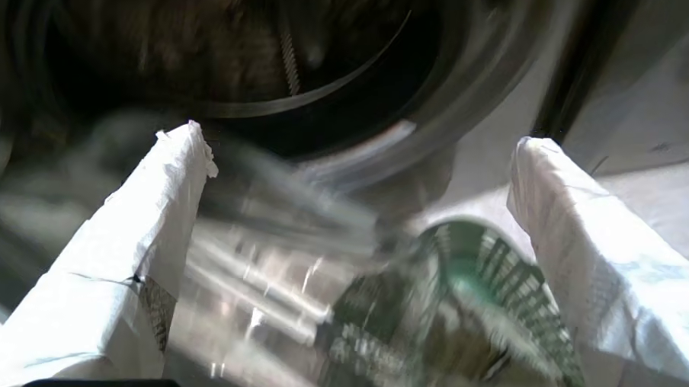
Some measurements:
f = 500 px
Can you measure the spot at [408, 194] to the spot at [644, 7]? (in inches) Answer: Approximately 17.9 in
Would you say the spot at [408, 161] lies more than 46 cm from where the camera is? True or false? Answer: True
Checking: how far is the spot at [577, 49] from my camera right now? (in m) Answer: Approximately 0.558 m
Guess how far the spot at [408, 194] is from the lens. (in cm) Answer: Approximately 86.8 cm
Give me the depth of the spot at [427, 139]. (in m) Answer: Approximately 0.680 m
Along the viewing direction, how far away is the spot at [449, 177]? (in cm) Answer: Approximately 84.3 cm
